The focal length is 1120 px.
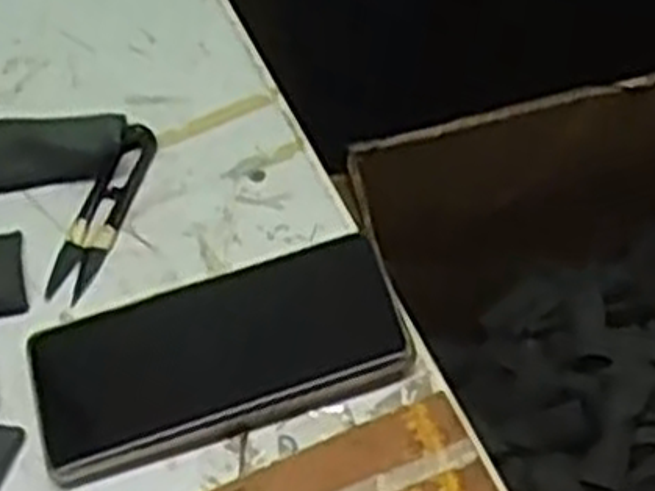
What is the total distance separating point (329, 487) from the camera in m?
0.451

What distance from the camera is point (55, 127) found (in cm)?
56.2

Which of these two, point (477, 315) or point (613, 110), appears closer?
point (613, 110)

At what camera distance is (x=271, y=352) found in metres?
0.493

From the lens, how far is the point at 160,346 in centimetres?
49.9

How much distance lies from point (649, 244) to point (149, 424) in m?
0.756

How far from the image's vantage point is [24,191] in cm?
56.5

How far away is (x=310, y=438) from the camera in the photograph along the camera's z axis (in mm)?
479

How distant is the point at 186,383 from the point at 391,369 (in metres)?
0.090

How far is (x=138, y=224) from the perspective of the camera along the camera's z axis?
549mm

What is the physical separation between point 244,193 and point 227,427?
0.125m

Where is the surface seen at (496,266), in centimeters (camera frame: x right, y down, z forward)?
(17.5, 2.2, 115.5)

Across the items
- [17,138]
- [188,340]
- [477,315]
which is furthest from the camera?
[477,315]

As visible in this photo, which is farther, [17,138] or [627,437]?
[627,437]

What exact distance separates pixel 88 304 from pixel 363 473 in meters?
0.158

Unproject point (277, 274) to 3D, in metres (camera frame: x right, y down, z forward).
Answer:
(-0.022, 0.013, 0.509)

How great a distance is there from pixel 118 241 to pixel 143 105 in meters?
0.083

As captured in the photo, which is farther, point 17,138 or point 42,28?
point 42,28

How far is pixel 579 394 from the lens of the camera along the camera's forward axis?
963 mm

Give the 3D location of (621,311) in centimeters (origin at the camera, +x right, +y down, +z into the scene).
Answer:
(27.4, 6.2, 102.6)

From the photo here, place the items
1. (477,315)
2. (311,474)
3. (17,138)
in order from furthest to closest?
(477,315) > (17,138) > (311,474)

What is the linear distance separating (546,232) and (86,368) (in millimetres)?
695

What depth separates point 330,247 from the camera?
51.0cm
